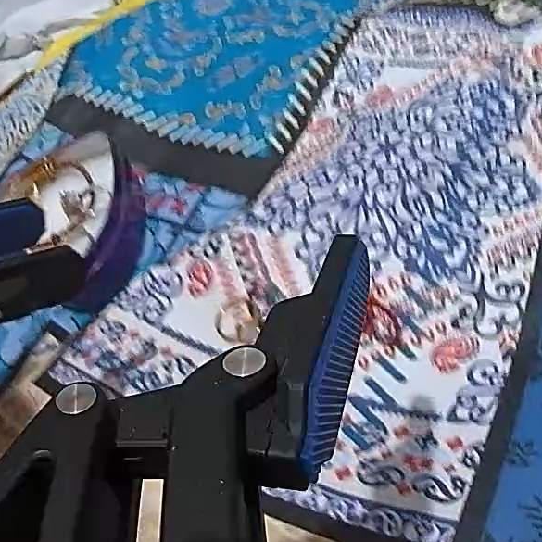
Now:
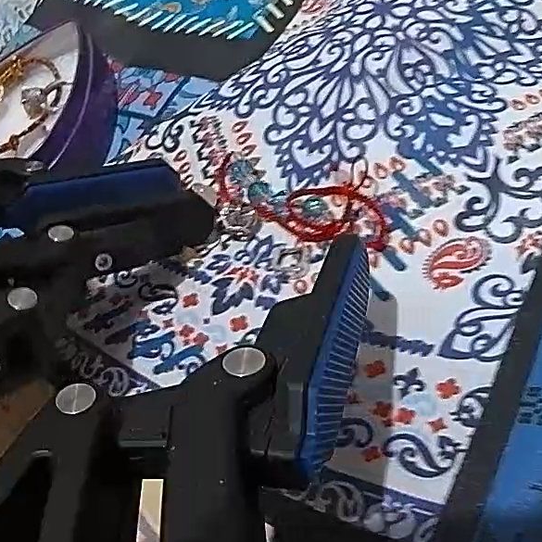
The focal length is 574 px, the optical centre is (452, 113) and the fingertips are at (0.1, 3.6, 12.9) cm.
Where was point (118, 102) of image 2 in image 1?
[145, 206]
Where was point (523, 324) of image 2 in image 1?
[505, 398]
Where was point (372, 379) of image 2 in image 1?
[399, 438]
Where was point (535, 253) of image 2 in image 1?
[512, 346]
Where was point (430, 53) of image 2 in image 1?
[427, 187]
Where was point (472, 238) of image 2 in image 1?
[465, 335]
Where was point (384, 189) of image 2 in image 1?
[396, 298]
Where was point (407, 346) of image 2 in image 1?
[422, 414]
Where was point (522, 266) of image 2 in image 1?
[503, 356]
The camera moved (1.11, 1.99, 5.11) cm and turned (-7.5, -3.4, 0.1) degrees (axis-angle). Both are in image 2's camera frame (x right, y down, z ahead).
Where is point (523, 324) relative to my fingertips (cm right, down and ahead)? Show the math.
Same point in image 1: (505, 398)
Lens distortion: too large to triangulate
Estimated depth ~ 12.4 cm
Right of the camera ~ 1.6 cm
Down from the camera ~ 4.8 cm
Offset = (right, down, depth) - fingertips = (1.6, 4.8, 12.4) - (0.1, 3.6, 12.9) = (1.5, 1.2, -0.5) cm
Between the fingers? yes
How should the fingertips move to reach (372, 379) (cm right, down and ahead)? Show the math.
Same point in image 1: (399, 438)
Lens distortion: significant, but it mostly cancels in the depth
Corrected for the turn = (399, 438) rotated by (7.5, 3.4, -0.1) degrees = (436, 344)
Shift in x = 436 - 372 = 64 px
Pixels from centre = 436 - 452 = -16 px
Depth = (focal length * move right - pixels from centre * move ahead) / shift = (574 * 1.11 - (-16) * 5.11) / 64 = (637.14 - (-81.76)) / 64 = 718.9 / 64 = 11.2 cm
Right of the camera ~ -1.7 cm
Down from the camera ~ 5.6 cm
Offset = (right, down, depth) - fingertips = (-1.7, 5.6, 11.2) - (0.1, 3.6, 12.9) = (-1.8, 2.0, -1.7) cm
Between the fingers? maybe
